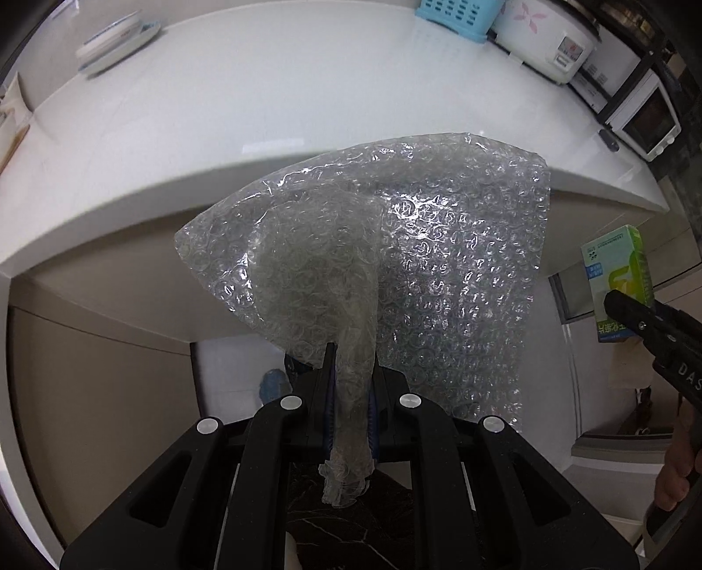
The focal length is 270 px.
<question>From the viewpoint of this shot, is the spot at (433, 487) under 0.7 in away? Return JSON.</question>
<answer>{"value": false}</answer>
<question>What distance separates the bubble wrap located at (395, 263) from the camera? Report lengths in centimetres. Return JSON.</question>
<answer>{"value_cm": 12.7}</answer>
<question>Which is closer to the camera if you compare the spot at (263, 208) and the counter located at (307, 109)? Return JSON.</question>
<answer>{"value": "spot at (263, 208)"}</answer>
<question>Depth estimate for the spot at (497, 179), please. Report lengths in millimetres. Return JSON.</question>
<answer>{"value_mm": 137}</answer>
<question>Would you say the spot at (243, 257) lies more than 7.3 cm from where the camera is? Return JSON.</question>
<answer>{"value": true}</answer>
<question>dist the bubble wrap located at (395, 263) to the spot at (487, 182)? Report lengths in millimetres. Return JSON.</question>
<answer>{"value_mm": 80}</answer>
